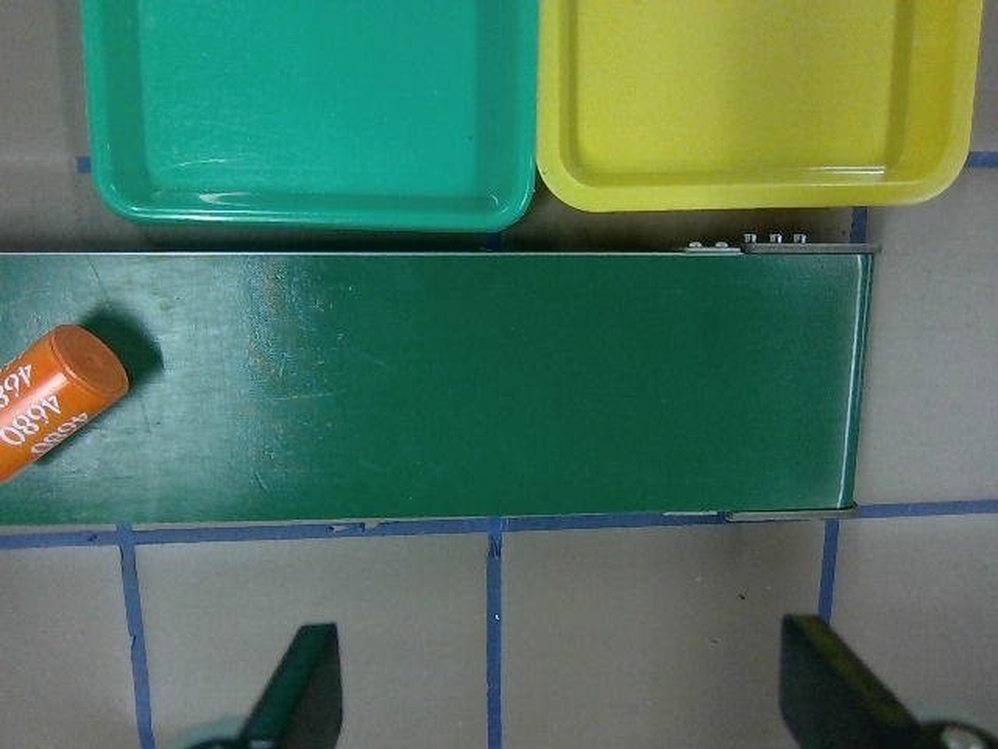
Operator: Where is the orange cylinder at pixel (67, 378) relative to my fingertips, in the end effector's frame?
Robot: left 22.9 cm, up 3.3 cm, forward 20.4 cm
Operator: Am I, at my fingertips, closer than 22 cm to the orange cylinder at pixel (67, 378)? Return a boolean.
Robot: false
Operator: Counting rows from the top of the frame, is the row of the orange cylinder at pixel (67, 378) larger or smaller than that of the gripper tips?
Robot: smaller
